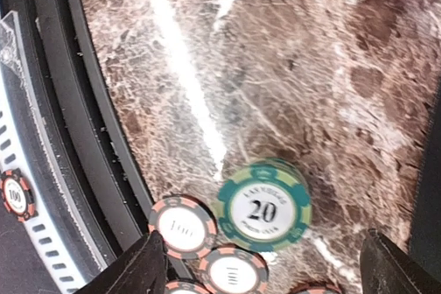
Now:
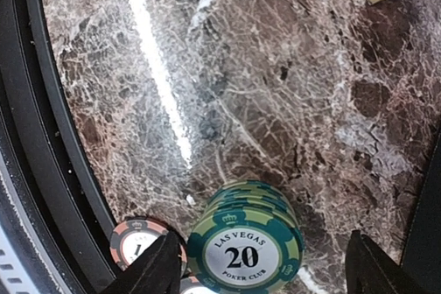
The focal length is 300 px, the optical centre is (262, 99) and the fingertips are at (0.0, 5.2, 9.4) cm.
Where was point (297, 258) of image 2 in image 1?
[307, 223]
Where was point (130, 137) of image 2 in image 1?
[167, 126]
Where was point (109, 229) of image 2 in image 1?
[148, 208]
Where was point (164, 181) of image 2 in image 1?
[196, 162]
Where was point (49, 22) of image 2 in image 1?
[94, 35]
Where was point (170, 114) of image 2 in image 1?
[199, 104]
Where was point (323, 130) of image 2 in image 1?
[327, 111]
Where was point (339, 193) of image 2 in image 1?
[345, 167]
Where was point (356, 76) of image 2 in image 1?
[352, 63]
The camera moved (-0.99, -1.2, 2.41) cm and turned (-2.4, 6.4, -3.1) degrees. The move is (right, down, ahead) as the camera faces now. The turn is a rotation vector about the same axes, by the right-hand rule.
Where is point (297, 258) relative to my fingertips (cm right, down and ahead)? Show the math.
Same point in image 1: (307, 223)
Lens distortion: too large to triangulate
Depth by eye ≈ 9.4 cm
Right of the camera ≈ 1.2 cm
Down from the camera ≈ 5.5 cm
From the fingertips = (right, down, depth) - fingertips = (1.2, 5.5, 9.4) - (0.0, 5.2, 9.4) = (1.2, 0.3, 0.0) cm
Would closing now pinch that exact spot? yes
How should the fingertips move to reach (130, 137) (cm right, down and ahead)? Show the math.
Same point in image 1: (167, 126)
Lens distortion: too large to triangulate
Depth by eye ≈ 12.0 cm
Right of the camera ≈ -5.7 cm
Down from the camera ≈ 1.6 cm
From the fingertips = (right, down, depth) - fingertips = (-5.7, 1.6, 12.0) - (0.0, 5.2, 9.4) = (-5.7, -3.6, 2.6) cm
Would closing now pinch that exact spot? no
